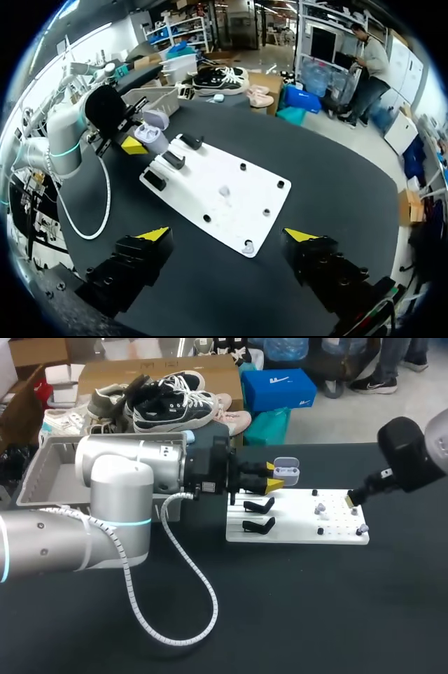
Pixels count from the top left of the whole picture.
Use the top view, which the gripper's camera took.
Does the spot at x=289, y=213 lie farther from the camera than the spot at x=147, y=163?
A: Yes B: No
B
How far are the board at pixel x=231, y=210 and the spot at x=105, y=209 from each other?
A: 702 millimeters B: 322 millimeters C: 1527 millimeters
B
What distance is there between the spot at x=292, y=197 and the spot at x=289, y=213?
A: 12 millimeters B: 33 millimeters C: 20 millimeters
B
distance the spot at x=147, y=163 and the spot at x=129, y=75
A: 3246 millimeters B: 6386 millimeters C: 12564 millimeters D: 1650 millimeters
D
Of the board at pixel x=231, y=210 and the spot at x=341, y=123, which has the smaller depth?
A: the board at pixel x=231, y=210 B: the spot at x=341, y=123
A
